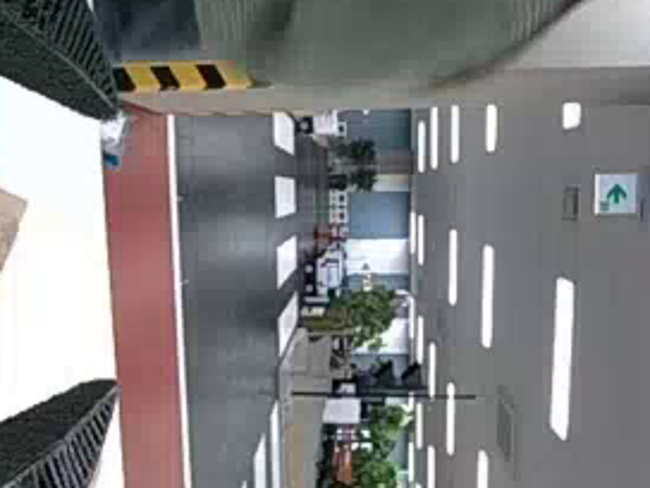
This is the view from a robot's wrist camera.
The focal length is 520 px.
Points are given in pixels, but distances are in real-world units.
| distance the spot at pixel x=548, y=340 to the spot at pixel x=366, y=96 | 2.99 metres. |
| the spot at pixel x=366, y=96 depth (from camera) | 2.43 metres. |
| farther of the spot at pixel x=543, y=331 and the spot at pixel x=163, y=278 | The spot at pixel x=543, y=331. |
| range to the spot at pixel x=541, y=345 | 4.55 metres. |
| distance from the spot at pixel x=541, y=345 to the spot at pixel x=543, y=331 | 0.14 metres. |
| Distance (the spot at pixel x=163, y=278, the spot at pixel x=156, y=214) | 0.37 metres. |
